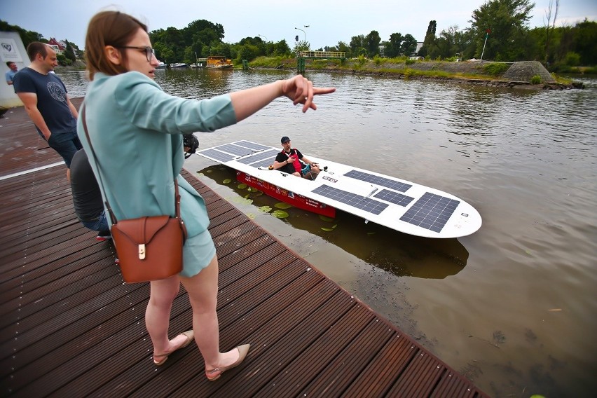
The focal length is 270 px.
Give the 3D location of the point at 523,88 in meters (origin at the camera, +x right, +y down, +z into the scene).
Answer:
(22.83, -11.19, 27.70)

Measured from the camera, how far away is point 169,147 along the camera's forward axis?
1.42 metres

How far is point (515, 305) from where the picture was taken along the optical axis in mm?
4672

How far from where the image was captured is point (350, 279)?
5336 mm

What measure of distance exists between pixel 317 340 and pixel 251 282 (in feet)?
3.71

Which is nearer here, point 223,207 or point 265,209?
point 223,207

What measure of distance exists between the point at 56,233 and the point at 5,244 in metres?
0.58

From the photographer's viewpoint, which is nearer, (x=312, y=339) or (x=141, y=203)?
(x=141, y=203)

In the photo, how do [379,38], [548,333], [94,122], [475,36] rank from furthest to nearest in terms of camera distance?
[379,38] → [475,36] → [548,333] → [94,122]

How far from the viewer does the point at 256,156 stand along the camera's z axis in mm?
9297

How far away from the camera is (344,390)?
2.45m

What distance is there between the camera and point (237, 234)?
14.8 ft

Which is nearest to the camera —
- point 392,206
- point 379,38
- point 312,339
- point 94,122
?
point 94,122

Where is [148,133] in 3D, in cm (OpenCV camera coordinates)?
(-71, -31, 129)

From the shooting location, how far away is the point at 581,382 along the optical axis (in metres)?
3.55

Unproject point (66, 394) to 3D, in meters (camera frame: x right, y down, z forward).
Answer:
(-1.95, 1.64, 2.29)

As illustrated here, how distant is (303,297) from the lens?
3352mm

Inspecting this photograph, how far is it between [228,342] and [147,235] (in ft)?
6.02

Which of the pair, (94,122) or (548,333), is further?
(548,333)

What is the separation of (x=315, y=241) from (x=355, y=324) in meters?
3.49

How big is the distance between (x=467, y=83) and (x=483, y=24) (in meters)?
17.7

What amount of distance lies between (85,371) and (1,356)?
833 mm

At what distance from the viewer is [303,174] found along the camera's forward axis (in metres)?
7.79
